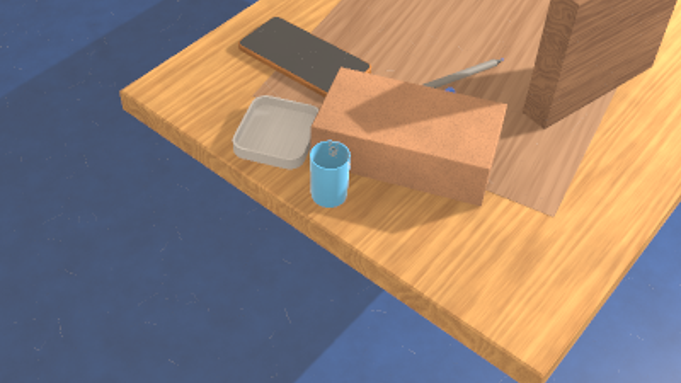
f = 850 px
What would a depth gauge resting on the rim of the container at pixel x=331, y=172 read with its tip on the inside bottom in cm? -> Approximately 5 centimetres
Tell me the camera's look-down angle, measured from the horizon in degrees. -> Approximately 49 deg
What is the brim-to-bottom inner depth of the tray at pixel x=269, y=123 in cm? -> Approximately 1 centimetre
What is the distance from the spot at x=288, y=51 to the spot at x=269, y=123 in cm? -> Approximately 11 centimetres
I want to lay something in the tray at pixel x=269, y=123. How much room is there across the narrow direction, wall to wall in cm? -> Approximately 7 centimetres
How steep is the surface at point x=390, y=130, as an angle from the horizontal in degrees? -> Approximately 0 deg
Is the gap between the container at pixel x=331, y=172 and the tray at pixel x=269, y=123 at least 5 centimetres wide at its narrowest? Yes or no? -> No
